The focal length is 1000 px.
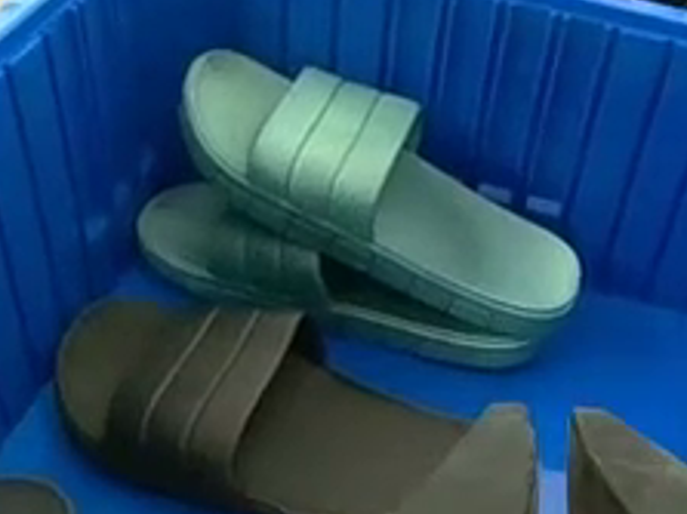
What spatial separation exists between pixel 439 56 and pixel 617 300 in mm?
197

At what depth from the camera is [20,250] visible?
509mm

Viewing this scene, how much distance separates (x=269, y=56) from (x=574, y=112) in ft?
0.623

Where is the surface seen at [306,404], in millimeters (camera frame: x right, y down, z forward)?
(-18, 78, 533)

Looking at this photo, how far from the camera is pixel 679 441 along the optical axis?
55.7 centimetres

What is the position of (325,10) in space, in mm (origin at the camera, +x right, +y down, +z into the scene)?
(-9, -144, 594)

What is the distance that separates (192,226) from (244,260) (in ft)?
0.139

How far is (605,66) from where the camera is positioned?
554mm

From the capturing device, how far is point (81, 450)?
527 mm

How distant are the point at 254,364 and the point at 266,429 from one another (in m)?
0.037

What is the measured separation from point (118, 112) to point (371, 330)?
0.617 feet

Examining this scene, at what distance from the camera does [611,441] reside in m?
0.092

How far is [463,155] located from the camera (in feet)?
2.032

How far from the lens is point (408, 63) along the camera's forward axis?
596mm

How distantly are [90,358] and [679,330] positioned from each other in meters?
0.356

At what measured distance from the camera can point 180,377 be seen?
0.505m

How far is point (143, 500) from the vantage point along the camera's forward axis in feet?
1.676

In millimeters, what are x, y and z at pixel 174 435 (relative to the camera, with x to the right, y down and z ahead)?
(-79, 85, 487)
